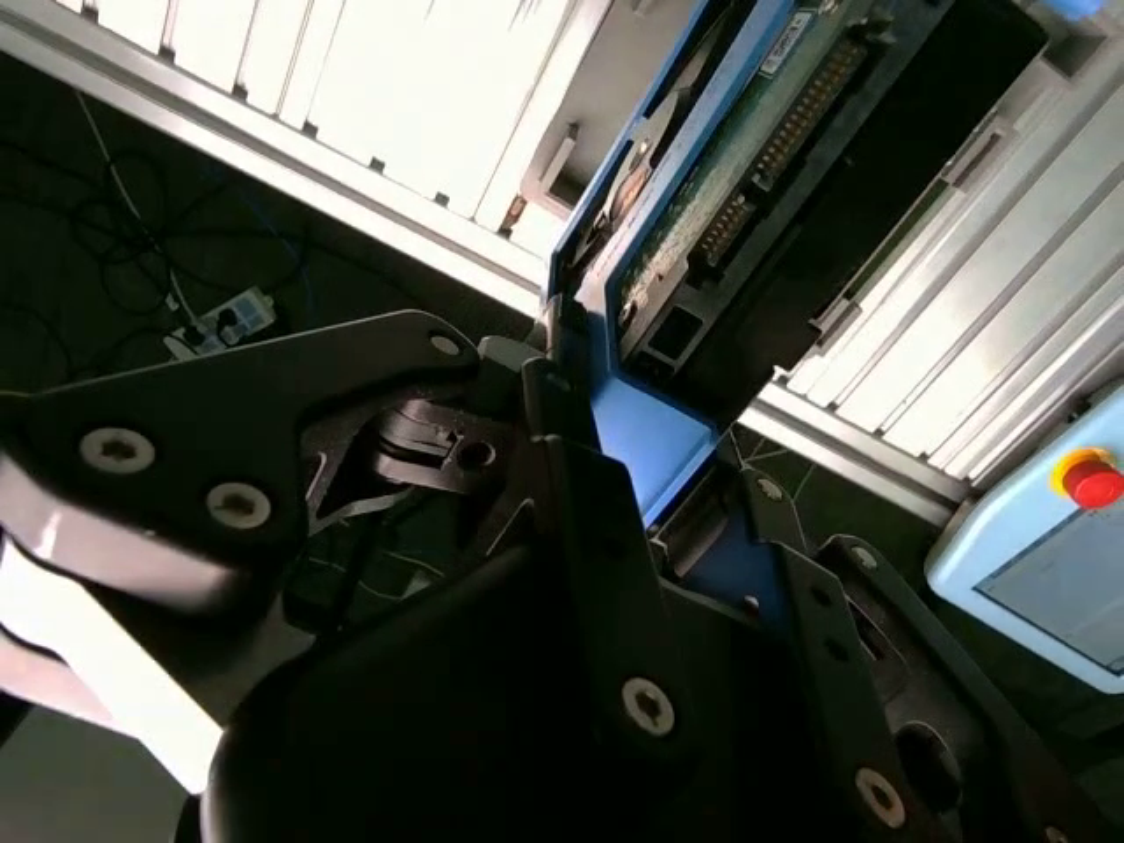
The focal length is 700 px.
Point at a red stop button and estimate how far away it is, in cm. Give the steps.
Position in the image: (1095, 483)
Edge pixels: (1093, 459), (1093, 508)
Size in the image = 508 - 459 = 49 px
True size: about 3.0 cm
Depth = focal length * true size / size in the image = 700 * 3.0 / 49 = 42.9 cm
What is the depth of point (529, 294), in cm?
42.3
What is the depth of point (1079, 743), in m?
1.878
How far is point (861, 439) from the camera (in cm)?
46.8
